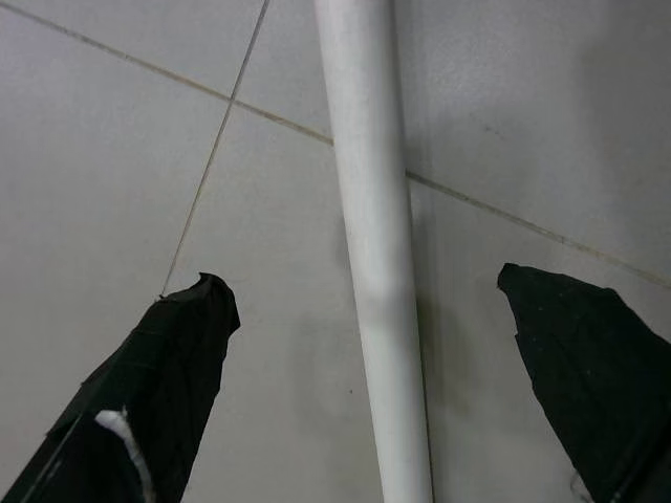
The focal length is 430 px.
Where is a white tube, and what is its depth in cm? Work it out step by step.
Location: (381, 304)
Edge pixels: (349, 254), (410, 246)
Apparent size = sqrt((410 - 349)^2 + (254 - 246)^2) = 62 px
Real size: about 2.5 cm
Distance from the camera = focal length * real size / apparent size = 430 * 2.5 / 62 = 17.3 cm
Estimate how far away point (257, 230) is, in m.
0.22
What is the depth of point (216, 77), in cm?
21.5
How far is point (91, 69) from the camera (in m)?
0.23
